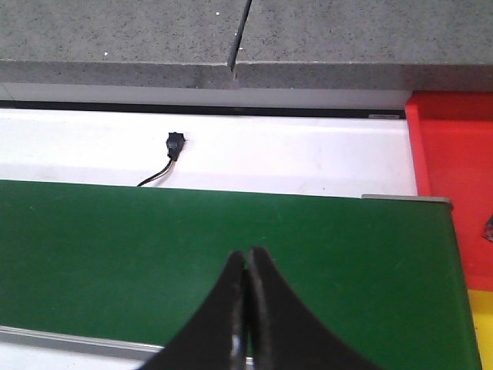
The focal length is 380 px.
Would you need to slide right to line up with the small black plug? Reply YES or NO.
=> NO
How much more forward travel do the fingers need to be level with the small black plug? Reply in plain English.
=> 39.1 cm more.
